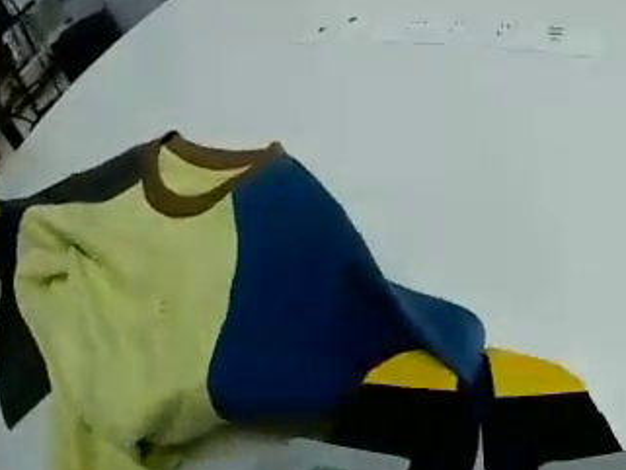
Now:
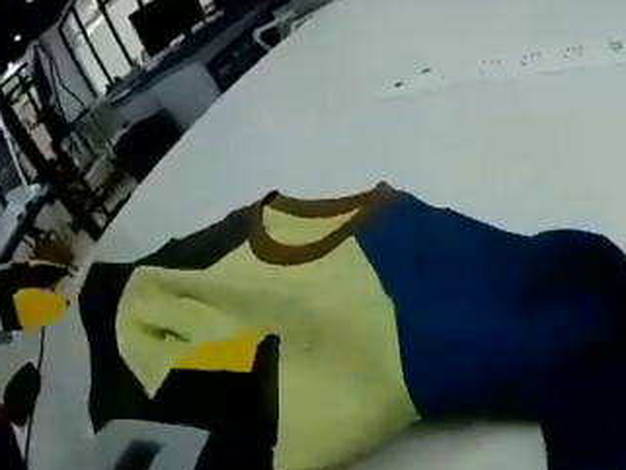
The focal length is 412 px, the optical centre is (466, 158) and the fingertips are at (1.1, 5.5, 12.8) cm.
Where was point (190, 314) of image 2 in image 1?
[75, 259]
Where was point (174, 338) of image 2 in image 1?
[57, 283]
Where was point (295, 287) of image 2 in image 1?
[166, 242]
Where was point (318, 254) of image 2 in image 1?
[199, 209]
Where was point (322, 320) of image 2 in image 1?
[181, 282]
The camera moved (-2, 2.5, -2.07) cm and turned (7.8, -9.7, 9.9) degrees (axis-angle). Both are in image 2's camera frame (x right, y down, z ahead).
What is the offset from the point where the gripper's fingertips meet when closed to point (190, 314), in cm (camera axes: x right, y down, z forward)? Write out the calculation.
Same point in image 1: (75, 259)
Lens distortion: too large to triangulate
Estimated depth ≈ 23.3 cm
Right of the camera ≈ -20.0 cm
Down from the camera ≈ 11.3 cm
From the fingertips = (right, down, depth) - fingertips = (-20.0, 11.3, 23.3) - (1.1, 5.5, 12.8) = (-21.1, 5.8, 10.5) cm
Would the fingertips close on that exact spot? no
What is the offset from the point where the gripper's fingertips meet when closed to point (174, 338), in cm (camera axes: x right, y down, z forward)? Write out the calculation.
Same point in image 1: (57, 283)
Lens distortion: too large to triangulate
Estimated depth ≈ 22.6 cm
Right of the camera ≈ -21.6 cm
Down from the camera ≈ 13.3 cm
From the fingertips = (right, down, depth) - fingertips = (-21.6, 13.3, 22.6) - (1.1, 5.5, 12.8) = (-22.7, 7.8, 9.8) cm
Would the fingertips close on that exact spot? no
